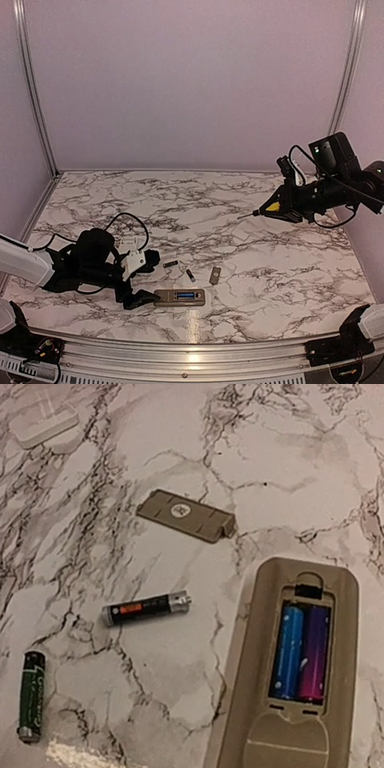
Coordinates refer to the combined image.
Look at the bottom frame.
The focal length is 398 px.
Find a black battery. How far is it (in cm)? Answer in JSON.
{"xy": [144, 609], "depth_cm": 18.4}
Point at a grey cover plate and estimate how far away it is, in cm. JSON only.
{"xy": [186, 514], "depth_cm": 22.4}
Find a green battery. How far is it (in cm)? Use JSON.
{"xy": [33, 696], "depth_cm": 16.4}
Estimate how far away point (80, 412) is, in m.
0.306
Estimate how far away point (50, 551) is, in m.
0.219
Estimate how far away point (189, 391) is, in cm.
31.3
